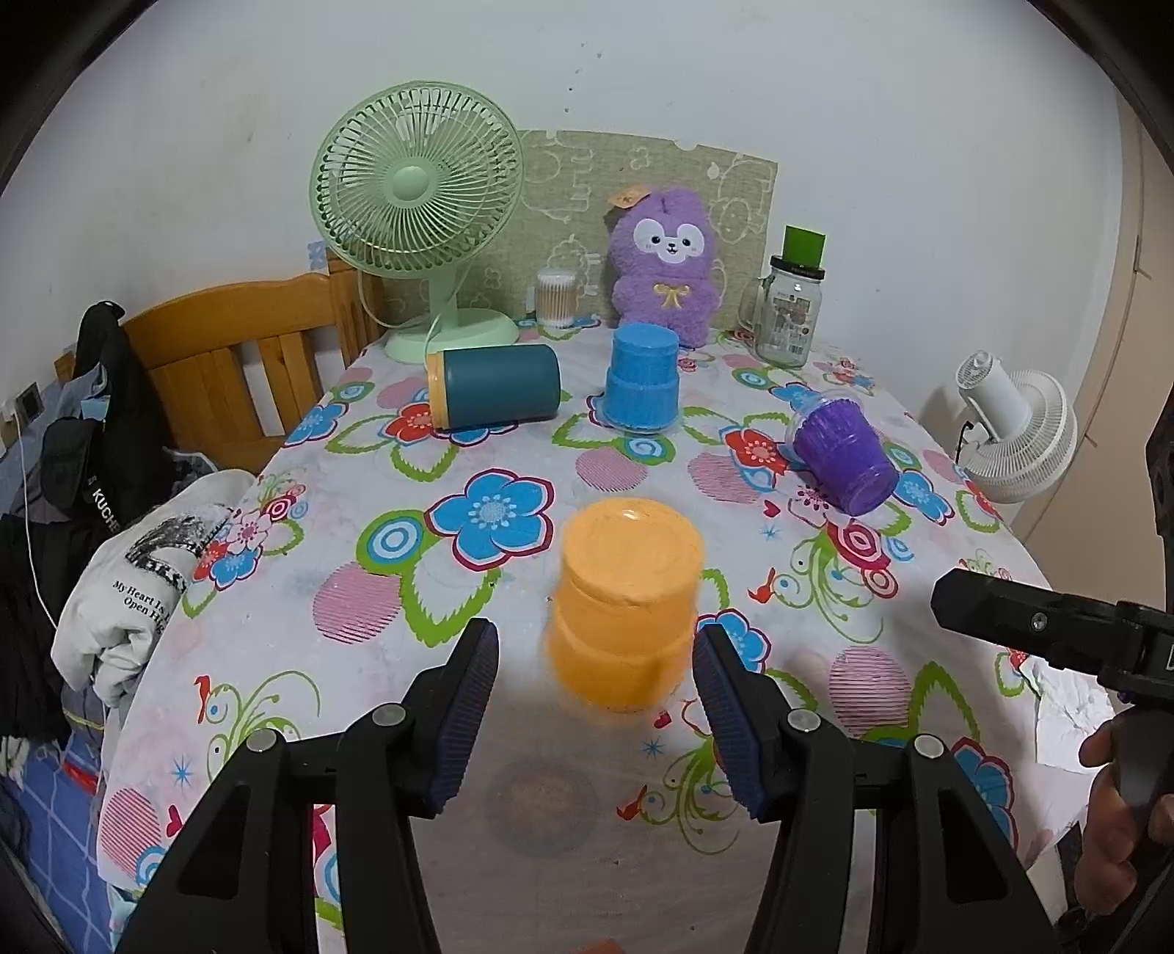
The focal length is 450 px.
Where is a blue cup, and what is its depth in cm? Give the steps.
Position in the image: (642, 392)
Edges: (608, 372), (678, 384)
Size in pixels = sqrt((678 - 608)^2 + (384 - 372)^2) = 71 px
Actual size: about 5.9 cm
Depth = focal length * actual size / size in pixels = 450 * 5.9 / 71 = 37.4 cm
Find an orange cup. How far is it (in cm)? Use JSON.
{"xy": [625, 597], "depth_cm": 14.7}
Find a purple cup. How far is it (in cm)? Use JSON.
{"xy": [833, 435], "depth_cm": 30.1}
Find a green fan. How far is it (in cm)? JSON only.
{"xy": [417, 177], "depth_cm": 30.8}
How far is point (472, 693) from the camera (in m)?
0.095
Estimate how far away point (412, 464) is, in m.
0.333
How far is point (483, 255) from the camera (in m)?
0.556
